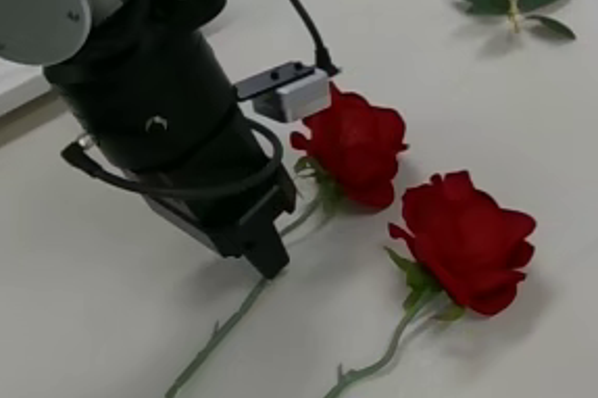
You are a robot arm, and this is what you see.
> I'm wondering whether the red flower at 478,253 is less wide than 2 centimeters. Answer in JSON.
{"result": false}
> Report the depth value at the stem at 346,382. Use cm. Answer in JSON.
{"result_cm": 50.0}
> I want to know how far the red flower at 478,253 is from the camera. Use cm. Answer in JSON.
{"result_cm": 48.8}
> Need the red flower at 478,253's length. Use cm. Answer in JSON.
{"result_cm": 8.7}
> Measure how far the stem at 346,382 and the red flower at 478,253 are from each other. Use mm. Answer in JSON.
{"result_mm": 112}
